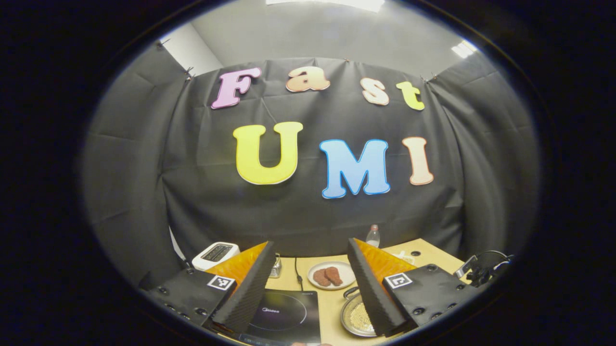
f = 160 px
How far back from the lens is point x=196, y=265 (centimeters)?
I'd say 34.7 cm.

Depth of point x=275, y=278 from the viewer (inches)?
Close to 21.0 in.

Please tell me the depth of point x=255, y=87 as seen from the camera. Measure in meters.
Maybe 0.802 m.

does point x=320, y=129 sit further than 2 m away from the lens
no

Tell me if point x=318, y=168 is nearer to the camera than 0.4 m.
no

